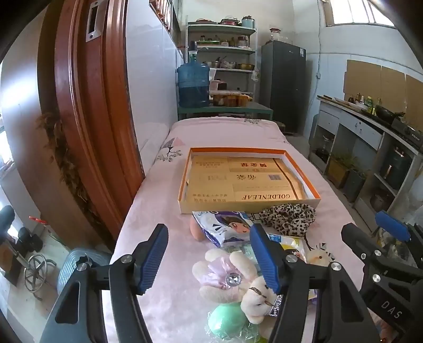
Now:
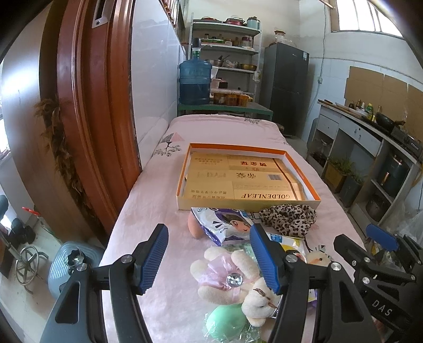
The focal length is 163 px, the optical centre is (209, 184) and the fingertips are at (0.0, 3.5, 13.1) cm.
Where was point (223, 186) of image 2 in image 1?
[224, 189]
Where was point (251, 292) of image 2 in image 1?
[248, 291]
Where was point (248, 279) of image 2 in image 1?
[246, 278]
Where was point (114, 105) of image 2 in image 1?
[113, 115]
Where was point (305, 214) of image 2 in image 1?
[304, 213]
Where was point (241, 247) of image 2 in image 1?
[241, 248]
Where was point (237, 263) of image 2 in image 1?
[235, 263]
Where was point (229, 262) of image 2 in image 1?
[228, 263]
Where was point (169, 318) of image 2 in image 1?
[174, 317]
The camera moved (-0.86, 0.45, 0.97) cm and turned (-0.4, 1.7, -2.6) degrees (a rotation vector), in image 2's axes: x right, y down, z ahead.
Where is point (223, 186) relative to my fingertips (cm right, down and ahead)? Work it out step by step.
Match in image 1: (224, 189)
Lens distortion: small
Without the rotation = (224, 189) rotated by (0.4, -1.7, 2.6) degrees = (219, 188)
Parallax in x = 219 - 223 = -4 px, too small to triangulate
Depth by eye ≈ 35.1 cm
Right of the camera ≈ 3.0 cm
Down from the camera ≈ 0.6 cm
Offset = (right, down, depth) - fingertips = (3.0, 0.6, 35.1) - (0.0, 3.5, 13.1) = (3.0, -2.9, 22.0) cm
Is that point where the fingertips would close? no
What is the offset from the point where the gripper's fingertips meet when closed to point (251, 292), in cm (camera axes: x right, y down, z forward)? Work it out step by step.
Match in image 1: (248, 291)
Lens distortion: too large to triangulate
Depth by eye ≈ 11.8 cm
Right of the camera ≈ 3.7 cm
Down from the camera ≈ 9.6 cm
Offset = (right, down, depth) - fingertips = (3.7, 9.6, 11.8) - (0.0, 3.5, 13.1) = (3.7, 6.1, -1.3) cm
Is that point where the fingertips would close? no
